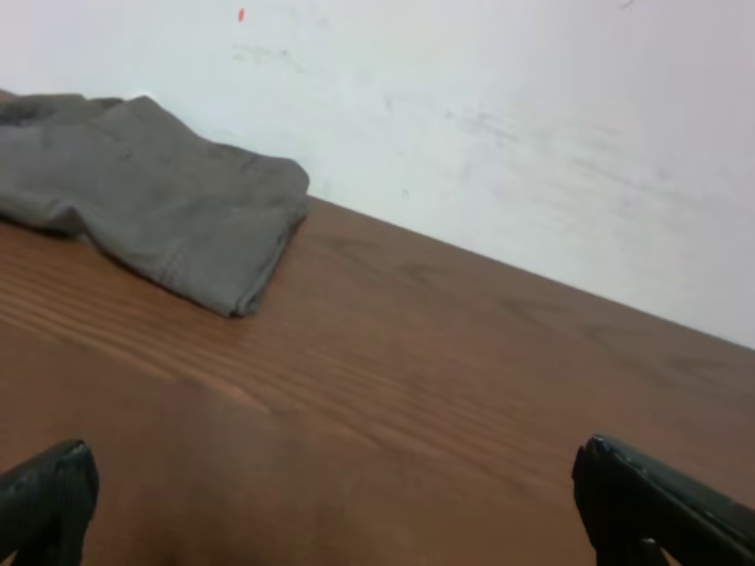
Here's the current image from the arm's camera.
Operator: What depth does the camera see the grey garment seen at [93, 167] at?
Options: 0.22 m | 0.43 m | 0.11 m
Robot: 0.43 m
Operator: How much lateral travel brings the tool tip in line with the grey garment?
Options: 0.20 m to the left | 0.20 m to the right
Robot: 0.20 m to the left
